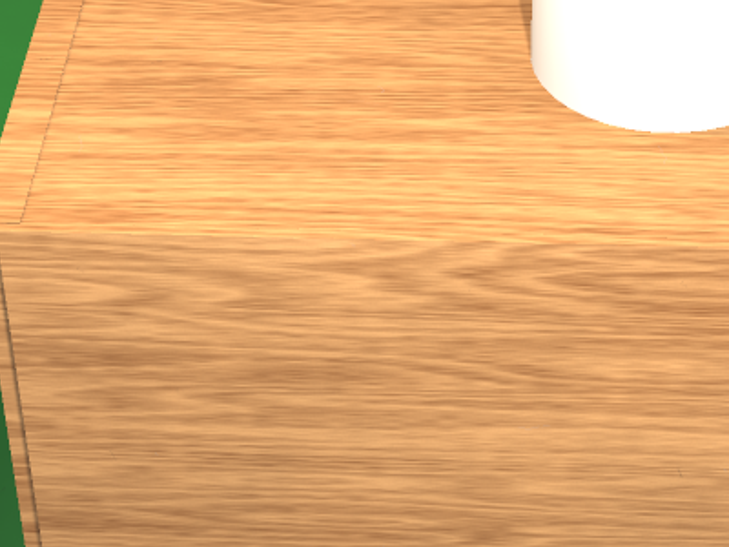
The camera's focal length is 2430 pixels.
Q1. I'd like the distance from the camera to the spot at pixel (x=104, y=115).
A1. about 76.8cm

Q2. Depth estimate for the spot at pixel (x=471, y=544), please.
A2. about 79.2cm

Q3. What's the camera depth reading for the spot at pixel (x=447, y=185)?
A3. about 73.6cm

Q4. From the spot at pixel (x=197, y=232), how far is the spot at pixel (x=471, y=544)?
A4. about 14.9cm

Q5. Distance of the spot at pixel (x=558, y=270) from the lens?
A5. about 71.9cm

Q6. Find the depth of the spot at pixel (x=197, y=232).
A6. about 72.0cm

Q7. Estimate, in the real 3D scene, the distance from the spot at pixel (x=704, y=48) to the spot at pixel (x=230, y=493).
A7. about 20.7cm

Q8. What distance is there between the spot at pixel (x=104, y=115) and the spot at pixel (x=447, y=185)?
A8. about 11.4cm

